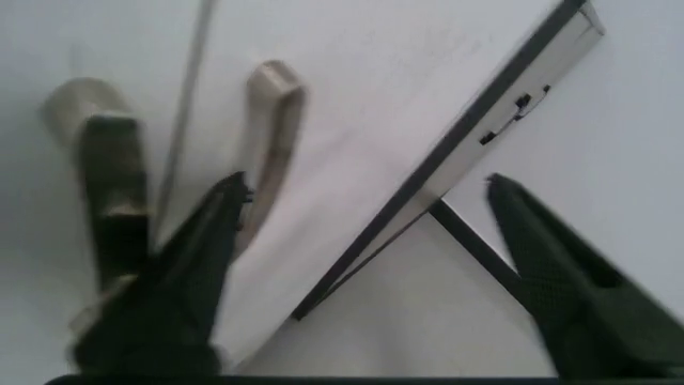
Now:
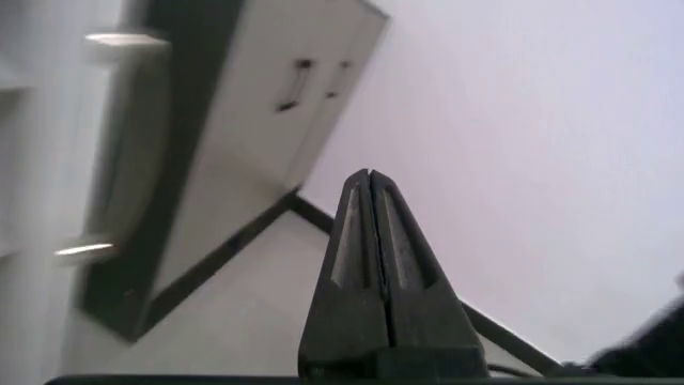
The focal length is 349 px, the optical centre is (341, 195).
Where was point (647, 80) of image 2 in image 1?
out of view
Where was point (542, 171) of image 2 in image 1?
out of view
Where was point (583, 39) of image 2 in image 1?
out of view
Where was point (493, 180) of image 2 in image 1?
out of view
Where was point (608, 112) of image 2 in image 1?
out of view
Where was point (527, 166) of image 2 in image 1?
out of view
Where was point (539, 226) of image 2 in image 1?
out of view
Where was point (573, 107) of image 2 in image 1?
out of view
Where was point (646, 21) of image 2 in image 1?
out of view
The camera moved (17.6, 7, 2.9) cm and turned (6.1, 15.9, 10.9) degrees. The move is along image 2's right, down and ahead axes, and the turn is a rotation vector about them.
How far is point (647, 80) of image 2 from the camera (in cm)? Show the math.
Same point in image 1: out of view, so can't triangulate
Depth by eye ≈ 83.4 cm
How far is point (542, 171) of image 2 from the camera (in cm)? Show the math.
Same point in image 1: out of view, so can't triangulate
Depth by eye ≈ 96.4 cm
